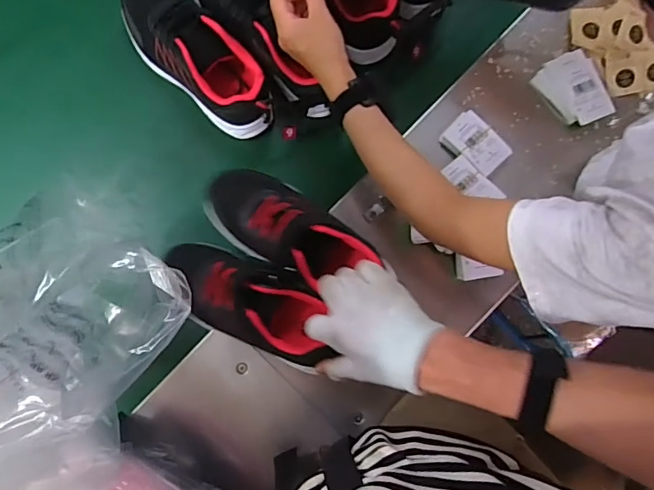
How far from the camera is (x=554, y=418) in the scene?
0.382m

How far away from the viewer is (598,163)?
61.2cm

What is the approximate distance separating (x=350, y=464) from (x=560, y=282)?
249mm

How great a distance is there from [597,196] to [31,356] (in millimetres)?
522

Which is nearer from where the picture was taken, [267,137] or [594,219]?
[594,219]

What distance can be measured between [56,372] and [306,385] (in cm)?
32.9

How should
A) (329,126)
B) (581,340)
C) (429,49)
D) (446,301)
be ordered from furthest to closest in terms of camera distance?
1. (581,340)
2. (446,301)
3. (429,49)
4. (329,126)

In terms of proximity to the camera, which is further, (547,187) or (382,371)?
(547,187)

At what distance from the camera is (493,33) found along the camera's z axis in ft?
2.342

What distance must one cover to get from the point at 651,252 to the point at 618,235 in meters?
0.029

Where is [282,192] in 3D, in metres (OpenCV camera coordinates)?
(-0.051, -0.057, 0.538)

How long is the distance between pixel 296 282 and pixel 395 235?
0.346 m

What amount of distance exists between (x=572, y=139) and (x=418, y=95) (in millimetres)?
208

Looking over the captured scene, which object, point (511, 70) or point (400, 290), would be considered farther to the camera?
point (511, 70)

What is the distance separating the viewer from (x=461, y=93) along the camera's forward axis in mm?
691

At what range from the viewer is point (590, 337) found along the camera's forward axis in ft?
2.938

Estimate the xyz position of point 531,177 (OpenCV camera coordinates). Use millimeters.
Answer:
(268, -88, 700)

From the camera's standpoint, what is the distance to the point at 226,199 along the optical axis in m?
0.542

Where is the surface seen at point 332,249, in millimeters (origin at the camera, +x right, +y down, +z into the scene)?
(3, 5, 508)

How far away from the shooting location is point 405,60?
70.0cm

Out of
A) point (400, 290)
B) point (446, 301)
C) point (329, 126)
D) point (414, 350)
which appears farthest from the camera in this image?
point (446, 301)

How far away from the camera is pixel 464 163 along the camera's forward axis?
669mm

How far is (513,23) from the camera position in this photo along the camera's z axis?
0.714 meters
